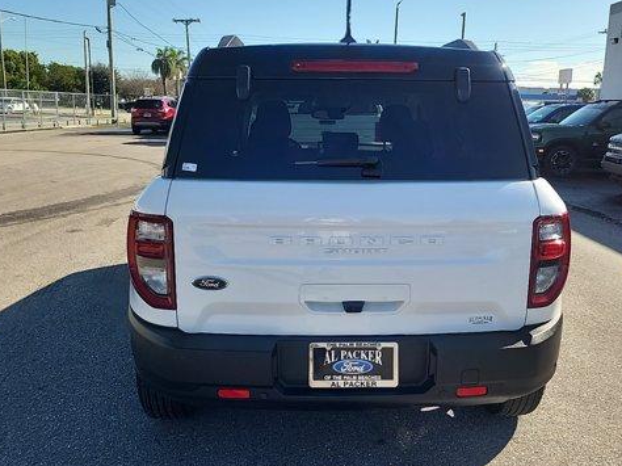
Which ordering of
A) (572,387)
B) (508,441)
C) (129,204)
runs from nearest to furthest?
(508,441) < (572,387) < (129,204)

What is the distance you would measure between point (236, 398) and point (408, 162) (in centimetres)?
125

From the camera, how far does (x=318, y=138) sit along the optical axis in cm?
297

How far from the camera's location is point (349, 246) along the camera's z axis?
7.63ft

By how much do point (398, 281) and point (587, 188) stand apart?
11066mm

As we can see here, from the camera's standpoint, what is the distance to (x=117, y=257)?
6.40 metres

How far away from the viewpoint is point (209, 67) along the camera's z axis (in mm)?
2621

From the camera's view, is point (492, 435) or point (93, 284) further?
point (93, 284)

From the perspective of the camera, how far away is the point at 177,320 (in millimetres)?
2439

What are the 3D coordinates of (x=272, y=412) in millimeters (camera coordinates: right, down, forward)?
(-211, 992, 3221)

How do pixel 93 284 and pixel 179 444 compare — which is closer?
pixel 179 444

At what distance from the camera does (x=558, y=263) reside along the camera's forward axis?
7.97 feet

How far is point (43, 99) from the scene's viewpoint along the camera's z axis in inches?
1299

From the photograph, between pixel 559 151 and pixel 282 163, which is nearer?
pixel 282 163

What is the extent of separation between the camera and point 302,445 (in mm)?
2933

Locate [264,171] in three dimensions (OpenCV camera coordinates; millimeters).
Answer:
(-200, -269, 2486)

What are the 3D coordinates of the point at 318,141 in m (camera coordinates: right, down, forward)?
(0.04, -0.48, 2.94)

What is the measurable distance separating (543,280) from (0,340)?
12.2ft

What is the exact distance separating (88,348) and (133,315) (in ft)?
5.59

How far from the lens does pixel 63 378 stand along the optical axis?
3638 millimetres

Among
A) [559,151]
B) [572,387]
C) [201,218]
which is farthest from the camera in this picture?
[559,151]

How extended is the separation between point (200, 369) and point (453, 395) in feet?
3.49

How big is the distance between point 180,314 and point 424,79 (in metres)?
1.49
